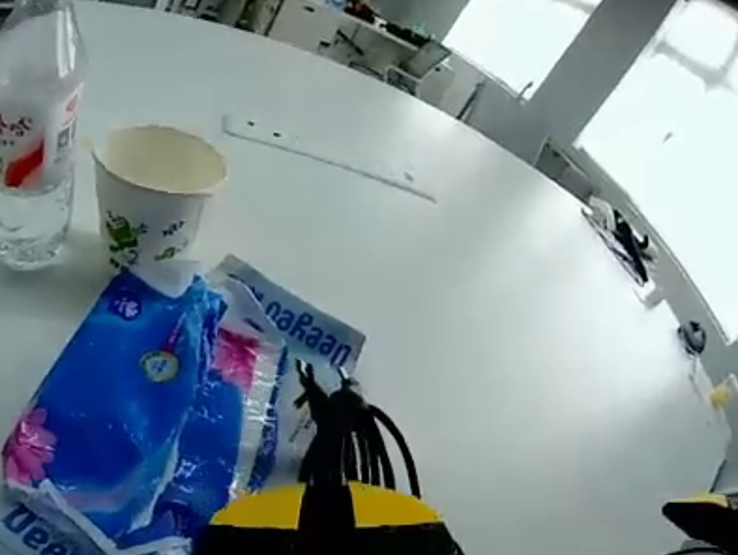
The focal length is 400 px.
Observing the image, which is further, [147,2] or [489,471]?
[147,2]

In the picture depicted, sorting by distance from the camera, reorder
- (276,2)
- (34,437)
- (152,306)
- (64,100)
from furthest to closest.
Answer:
(276,2) → (152,306) → (64,100) → (34,437)

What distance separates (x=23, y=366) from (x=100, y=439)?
0.255 feet

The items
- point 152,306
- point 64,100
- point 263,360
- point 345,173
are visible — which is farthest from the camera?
point 345,173

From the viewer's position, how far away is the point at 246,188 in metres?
0.335

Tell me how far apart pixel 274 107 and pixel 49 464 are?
50.2cm

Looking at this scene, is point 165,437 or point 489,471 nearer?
point 165,437

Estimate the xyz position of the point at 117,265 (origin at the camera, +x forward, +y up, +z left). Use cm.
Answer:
(19.1, 1.0, 14.2)

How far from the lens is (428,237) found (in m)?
0.444

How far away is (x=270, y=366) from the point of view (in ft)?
0.674

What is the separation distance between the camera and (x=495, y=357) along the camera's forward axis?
1.160ft

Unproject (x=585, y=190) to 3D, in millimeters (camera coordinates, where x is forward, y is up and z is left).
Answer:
(2194, 569, -1375)

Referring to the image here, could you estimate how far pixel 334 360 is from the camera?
0.752 ft

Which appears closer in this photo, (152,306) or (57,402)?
(57,402)

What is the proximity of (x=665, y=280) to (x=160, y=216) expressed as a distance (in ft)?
8.232

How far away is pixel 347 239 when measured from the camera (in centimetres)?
35.8

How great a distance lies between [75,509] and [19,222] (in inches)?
5.80

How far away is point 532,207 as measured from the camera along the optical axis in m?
0.853

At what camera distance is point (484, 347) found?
354 mm

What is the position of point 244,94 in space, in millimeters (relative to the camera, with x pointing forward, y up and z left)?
(487, 257, 165)

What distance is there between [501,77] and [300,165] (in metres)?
3.697

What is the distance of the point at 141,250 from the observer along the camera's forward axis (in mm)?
183

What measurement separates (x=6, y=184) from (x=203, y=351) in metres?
0.133
